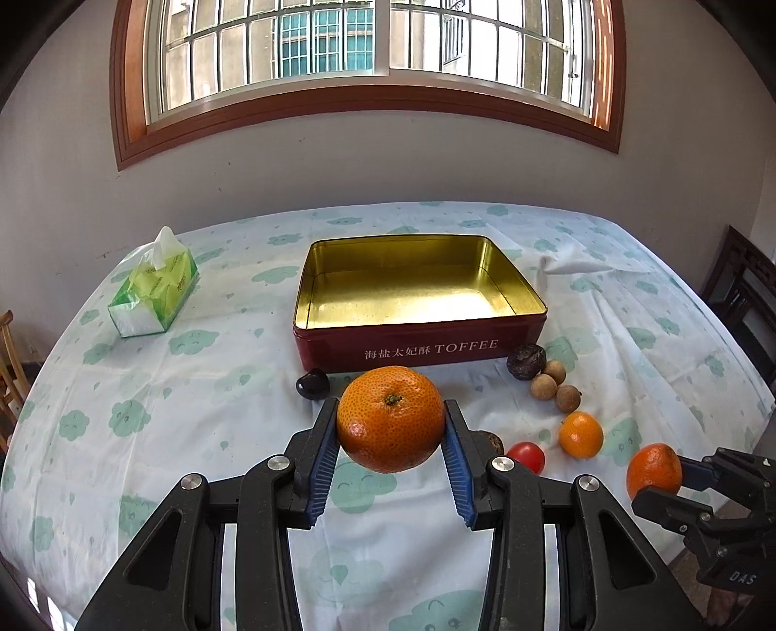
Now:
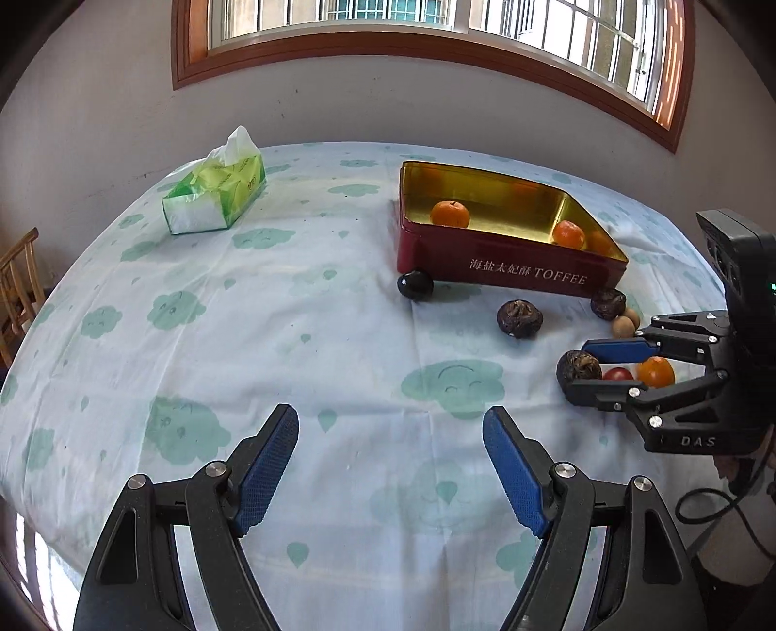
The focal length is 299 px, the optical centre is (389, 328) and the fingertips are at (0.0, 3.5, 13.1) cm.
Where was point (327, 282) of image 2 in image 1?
[241, 388]
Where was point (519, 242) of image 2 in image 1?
[413, 327]
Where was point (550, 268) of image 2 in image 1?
[453, 341]
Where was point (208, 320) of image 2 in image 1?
[153, 428]
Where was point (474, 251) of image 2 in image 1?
[368, 343]
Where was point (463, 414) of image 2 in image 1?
[353, 508]
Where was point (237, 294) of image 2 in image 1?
[173, 403]
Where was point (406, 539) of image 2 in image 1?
[307, 609]
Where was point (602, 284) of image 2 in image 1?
[520, 340]
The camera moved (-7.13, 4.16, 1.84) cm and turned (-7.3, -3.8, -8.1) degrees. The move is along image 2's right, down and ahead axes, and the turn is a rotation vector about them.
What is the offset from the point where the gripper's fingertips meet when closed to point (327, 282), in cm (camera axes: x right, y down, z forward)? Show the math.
In image 1: (241, 388)
Lens distortion: too large to triangulate
Estimated depth ≈ 24.0 cm
Right of the camera ≈ -5.1 cm
Down from the camera ≈ -3.8 cm
From the fingertips = (right, down, depth) − fingertips = (-5.1, -3.8, 24.0) − (0.0, 3.5, 13.1) = (-5.1, -7.3, 10.9) cm
Between the fingers? no
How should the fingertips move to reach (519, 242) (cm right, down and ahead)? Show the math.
In image 1: (413, 327)
Lens distortion: too large to triangulate
Estimated depth ≈ 21.7 cm
Right of the camera ≈ 10.4 cm
Down from the camera ≈ -6.9 cm
From the fingertips = (right, down, depth) − fingertips = (10.4, -6.9, 21.7) − (0.0, 3.5, 13.1) = (10.4, -10.4, 8.6) cm
Between the fingers? no
